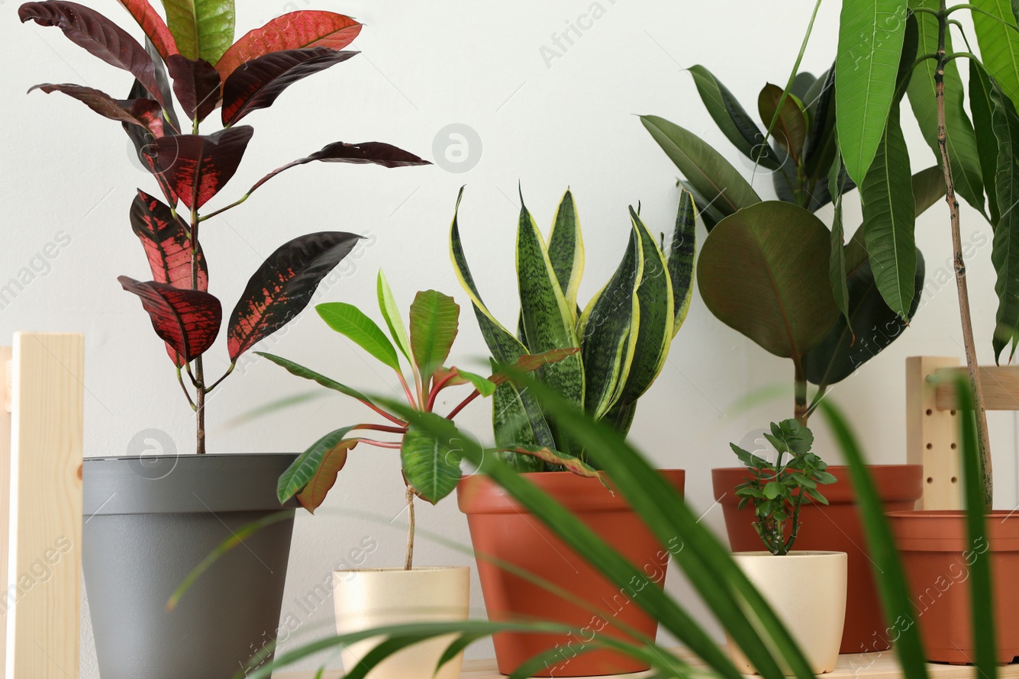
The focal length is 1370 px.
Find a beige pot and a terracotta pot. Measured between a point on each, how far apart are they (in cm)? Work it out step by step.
Beige pot: pixel (402, 608), depth ≈ 89.9 cm
Terracotta pot: pixel (561, 570), depth ≈ 95.9 cm
Gap across the image ≈ 10.3 cm
Depth gap = 95.9 - 89.9 = 6.0 cm
Total distance = √(gap across the image² + depth gap²) = √(10.3² + 6.0²) = 11.9 cm
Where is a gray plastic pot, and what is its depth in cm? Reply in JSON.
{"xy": [162, 556], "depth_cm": 90.5}
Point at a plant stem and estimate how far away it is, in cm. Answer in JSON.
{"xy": [954, 230], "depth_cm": 105.4}
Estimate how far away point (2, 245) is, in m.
1.054
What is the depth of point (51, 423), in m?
0.823
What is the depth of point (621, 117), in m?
1.238
